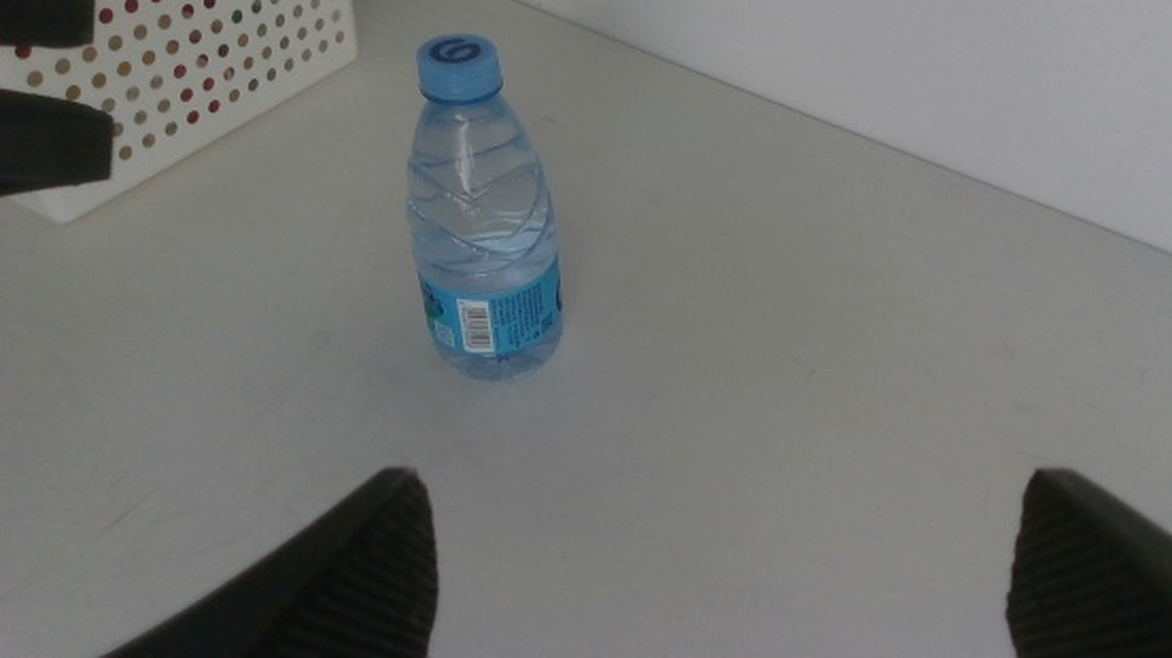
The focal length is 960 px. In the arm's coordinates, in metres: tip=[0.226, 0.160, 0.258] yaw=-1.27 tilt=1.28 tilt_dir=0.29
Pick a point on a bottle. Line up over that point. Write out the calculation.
Bottle: at (485, 213)
Where the gripper would land: below the picture
Offset right in the picture ~ -0.085 m
Offset up in the picture ~ 0.265 m
Picture right, in the arm's axes = (cos(yaw), sin(yaw)) = (cos(-1.27), sin(-1.27)) = (0.296, -0.955)
Picture up, in the arm's axes = (-sin(yaw), cos(yaw)) = (0.955, 0.296)
Move = offset right * picture right + offset up * picture up = -0.085 * (0.296, -0.955) + 0.265 * (0.955, 0.296) = (0.228, 0.160) m
New position = tip + move = (0.226, 0.160) + (0.228, 0.160) = (0.454, 0.320) m
Length of the move = sqrt(0.228**2 + 0.160**2) = 0.279 m
Lined up before the move (within 0.02 m)? 0.279 >= 0.02, so no
